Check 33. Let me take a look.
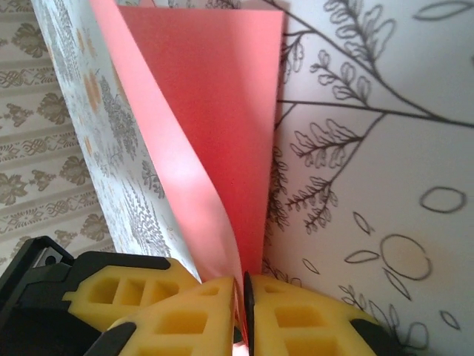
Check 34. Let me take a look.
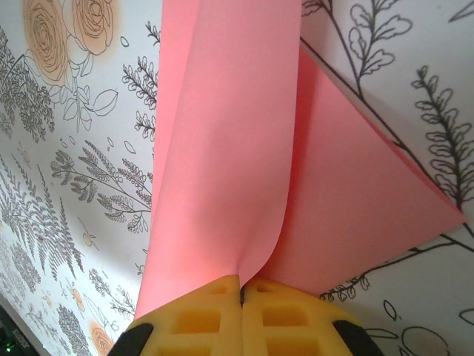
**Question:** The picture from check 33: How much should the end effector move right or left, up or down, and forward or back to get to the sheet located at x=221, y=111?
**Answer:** 0.005 m left; 0.056 m up; 0.001 m forward.

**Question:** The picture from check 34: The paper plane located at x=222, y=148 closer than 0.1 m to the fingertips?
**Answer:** Yes.

